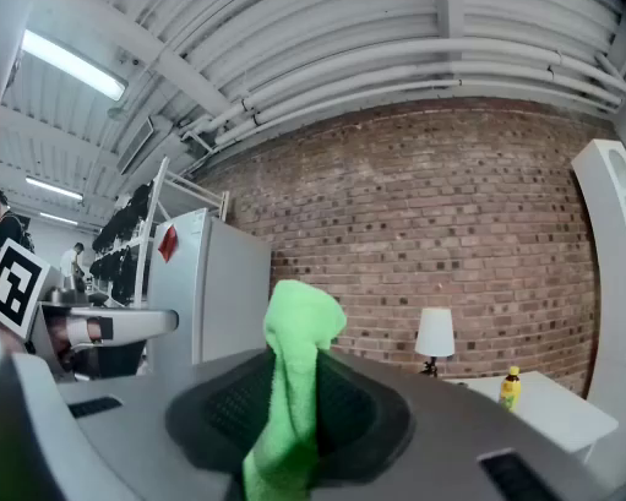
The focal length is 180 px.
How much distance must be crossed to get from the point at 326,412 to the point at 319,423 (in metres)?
0.016

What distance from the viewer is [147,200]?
2.881 ft

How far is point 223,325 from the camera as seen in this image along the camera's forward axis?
780 millimetres

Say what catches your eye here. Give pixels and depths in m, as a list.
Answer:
- cloth [293, 395]: 0.091 m

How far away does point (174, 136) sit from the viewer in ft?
4.701

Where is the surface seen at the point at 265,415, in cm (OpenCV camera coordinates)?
(-2.6, 9.7, 8.4)

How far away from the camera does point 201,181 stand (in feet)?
6.218

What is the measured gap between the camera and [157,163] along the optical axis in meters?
1.683

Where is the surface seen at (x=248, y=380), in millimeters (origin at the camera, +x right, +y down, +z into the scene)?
(-28, 59, 70)

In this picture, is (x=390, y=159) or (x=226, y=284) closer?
(x=226, y=284)

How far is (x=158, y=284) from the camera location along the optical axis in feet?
2.537

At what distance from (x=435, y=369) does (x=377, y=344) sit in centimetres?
32.9

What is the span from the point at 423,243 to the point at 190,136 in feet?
7.339

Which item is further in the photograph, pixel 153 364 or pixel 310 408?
pixel 153 364

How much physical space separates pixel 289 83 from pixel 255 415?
63.70 inches

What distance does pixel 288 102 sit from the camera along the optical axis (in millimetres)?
1209

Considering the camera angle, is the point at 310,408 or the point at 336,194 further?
the point at 336,194

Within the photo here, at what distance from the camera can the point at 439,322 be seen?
0.621 m
